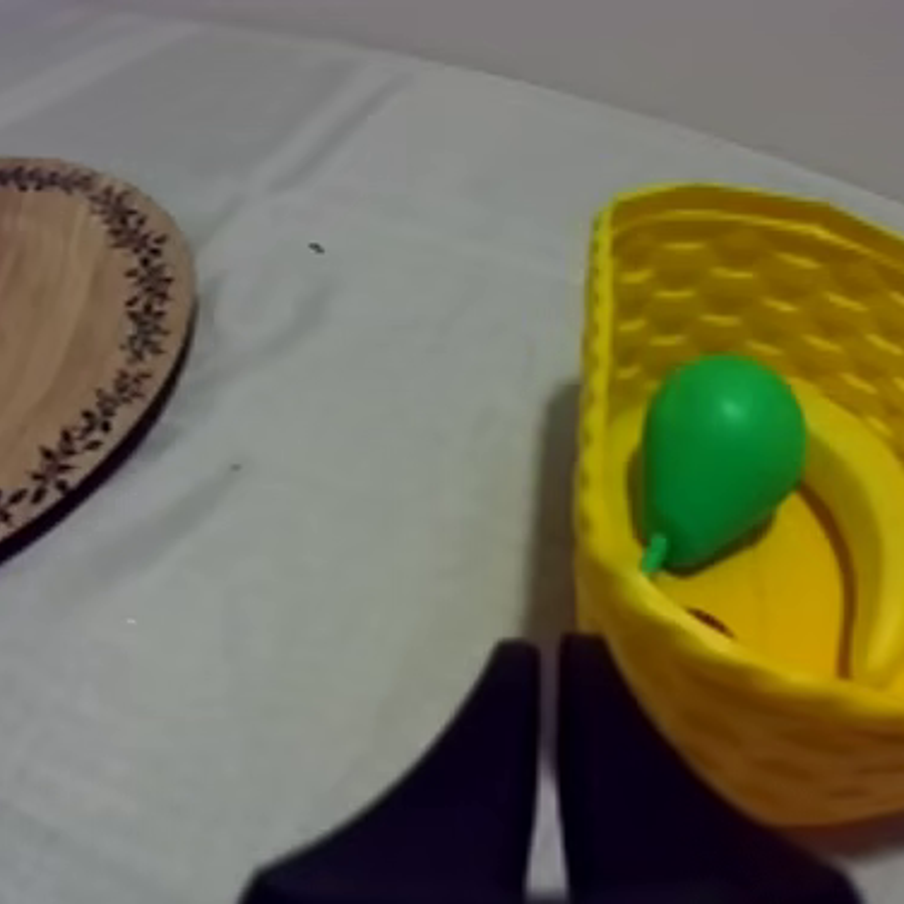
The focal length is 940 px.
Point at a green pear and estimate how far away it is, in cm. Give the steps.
Position in the image: (720, 453)
Edge pixels: (719, 558), (727, 354)
Size in pixels = √((727 - 719)² + (558 - 354)²) = 204 px
True size ≈ 7.5 cm
Distance = focal length · true size / size in pixels = 940 · 7.5 / 204 = 34.6 cm
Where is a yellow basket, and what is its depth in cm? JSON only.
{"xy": [813, 724], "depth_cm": 20.0}
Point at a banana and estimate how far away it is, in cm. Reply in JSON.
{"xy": [885, 542], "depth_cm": 33.9}
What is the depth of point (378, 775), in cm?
26.4
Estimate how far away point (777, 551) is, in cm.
35.8
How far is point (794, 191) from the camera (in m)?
0.578
